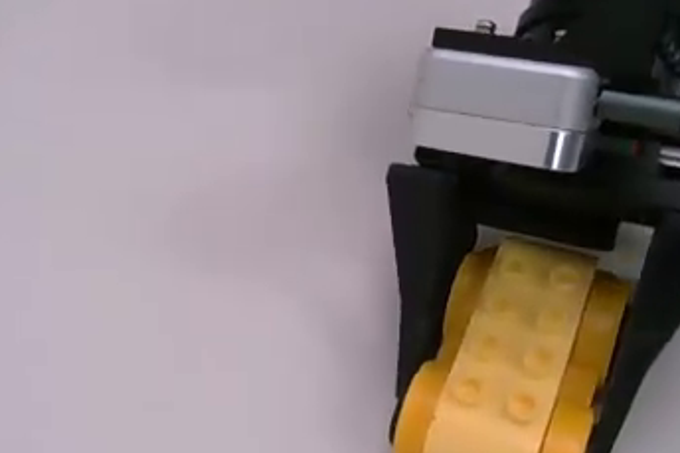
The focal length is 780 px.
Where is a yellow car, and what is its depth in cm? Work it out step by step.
Location: (505, 378)
Edge pixels: (435, 360), (595, 404)
Apparent size = √((595 − 435)² + (404 − 360)²) = 166 px
Actual size ≈ 5.1 cm
Distance from the camera = focal length × actual size ÷ apparent size = 780 × 5.1 ÷ 166 = 24.0 cm
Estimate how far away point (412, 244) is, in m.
0.25
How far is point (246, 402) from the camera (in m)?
0.29
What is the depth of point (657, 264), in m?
0.22
